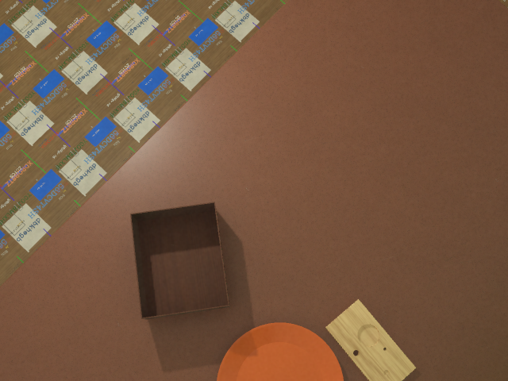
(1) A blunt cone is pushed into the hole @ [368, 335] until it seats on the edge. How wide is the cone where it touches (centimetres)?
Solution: 3.7
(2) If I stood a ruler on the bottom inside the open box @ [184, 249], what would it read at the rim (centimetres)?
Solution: 6.9
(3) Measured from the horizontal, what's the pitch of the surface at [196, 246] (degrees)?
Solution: 0
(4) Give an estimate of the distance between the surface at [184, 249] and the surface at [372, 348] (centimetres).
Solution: 35.6
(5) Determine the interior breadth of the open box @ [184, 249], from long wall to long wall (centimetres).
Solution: 13.5
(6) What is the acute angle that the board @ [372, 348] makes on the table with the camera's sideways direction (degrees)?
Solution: 51
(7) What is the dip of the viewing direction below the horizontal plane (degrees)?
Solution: 77
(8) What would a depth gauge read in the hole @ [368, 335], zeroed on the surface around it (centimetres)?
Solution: 0.5
